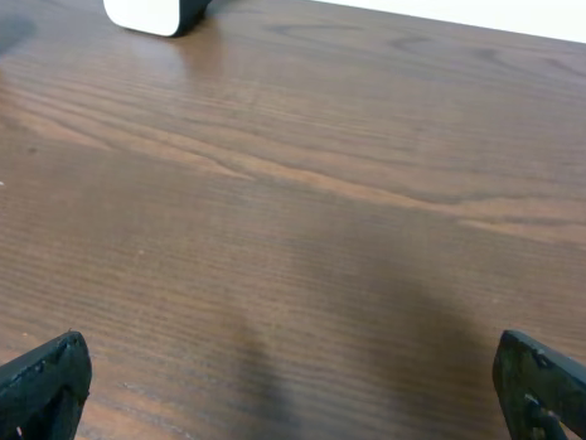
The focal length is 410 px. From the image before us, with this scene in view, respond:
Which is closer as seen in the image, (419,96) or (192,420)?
(192,420)

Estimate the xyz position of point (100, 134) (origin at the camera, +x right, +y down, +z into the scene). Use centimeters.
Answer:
(-14.8, -6.6, 30.9)

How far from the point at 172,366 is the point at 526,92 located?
39.6 cm

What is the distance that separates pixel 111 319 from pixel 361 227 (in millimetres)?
154

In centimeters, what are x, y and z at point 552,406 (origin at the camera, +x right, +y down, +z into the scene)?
(4.9, 3.5, 7.7)

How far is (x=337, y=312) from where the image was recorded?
219 mm

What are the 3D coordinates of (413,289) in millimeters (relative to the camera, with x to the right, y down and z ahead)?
(68, 39, 232)

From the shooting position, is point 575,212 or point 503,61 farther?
point 503,61

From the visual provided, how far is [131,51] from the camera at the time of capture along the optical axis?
0.401 metres

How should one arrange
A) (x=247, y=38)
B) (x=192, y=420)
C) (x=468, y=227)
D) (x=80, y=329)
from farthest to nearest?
(x=247, y=38) → (x=468, y=227) → (x=80, y=329) → (x=192, y=420)

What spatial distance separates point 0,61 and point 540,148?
483mm

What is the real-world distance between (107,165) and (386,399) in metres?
0.232

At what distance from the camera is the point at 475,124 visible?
351 millimetres

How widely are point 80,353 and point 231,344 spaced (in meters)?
0.117

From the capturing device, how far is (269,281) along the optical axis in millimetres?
229

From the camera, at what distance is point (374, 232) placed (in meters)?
0.259

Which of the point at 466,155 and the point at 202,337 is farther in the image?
the point at 466,155

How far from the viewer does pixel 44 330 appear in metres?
0.200

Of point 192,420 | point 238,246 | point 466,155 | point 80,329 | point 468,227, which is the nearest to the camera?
point 192,420

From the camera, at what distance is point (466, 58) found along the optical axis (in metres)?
0.436

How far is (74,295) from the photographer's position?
0.705 feet

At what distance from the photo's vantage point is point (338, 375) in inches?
7.74

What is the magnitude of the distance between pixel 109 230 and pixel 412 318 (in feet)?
0.603
